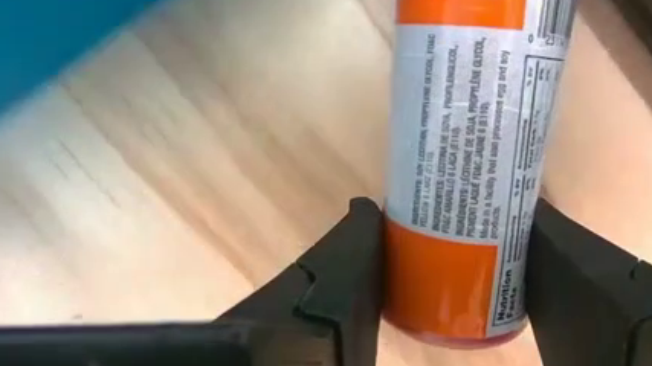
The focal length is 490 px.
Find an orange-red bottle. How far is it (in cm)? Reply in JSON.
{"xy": [480, 98], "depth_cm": 8.3}
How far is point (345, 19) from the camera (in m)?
0.121
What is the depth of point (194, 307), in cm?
12.6
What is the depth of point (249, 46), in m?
0.121
